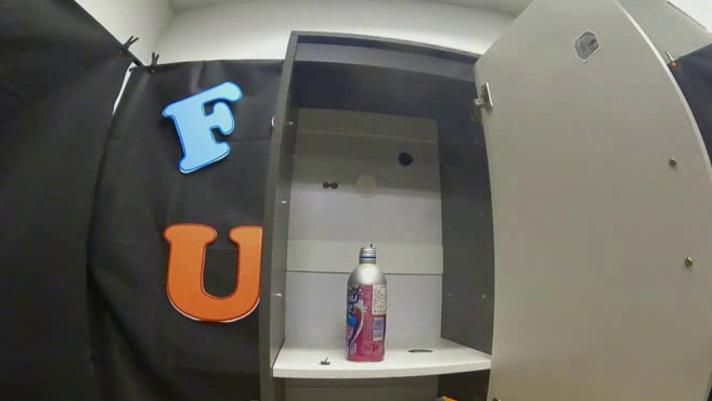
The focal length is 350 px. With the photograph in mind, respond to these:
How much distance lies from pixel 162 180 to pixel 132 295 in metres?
0.377

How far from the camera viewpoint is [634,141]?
0.255 metres

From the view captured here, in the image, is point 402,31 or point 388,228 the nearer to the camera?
point 388,228

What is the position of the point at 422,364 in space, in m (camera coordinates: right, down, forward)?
(0.095, 0.260, 0.430)

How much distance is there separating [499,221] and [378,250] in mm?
278

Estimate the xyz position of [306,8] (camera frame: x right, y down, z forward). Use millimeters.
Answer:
(-274, -1248, 1665)

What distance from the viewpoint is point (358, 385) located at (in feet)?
2.031

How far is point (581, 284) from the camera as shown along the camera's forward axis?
1.012 feet

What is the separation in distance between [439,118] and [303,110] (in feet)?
1.048

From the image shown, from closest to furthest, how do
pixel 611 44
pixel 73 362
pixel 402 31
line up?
pixel 611 44 → pixel 73 362 → pixel 402 31

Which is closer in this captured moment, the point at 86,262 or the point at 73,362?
the point at 73,362

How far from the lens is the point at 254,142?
0.993 m

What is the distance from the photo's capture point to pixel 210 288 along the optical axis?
792mm

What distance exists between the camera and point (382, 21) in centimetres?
162.2

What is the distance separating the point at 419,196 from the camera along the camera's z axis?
760mm

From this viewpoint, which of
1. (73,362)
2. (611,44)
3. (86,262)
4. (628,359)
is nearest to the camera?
(628,359)

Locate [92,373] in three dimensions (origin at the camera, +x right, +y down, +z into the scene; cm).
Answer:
(-71.1, 47.8, 60.8)

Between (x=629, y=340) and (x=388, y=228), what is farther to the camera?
(x=388, y=228)

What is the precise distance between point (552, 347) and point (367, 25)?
1.795 meters

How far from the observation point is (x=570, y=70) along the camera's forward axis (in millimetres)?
342

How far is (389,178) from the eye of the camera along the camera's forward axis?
30.15 inches

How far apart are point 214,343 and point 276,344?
40.2cm

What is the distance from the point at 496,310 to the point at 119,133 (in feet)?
3.784
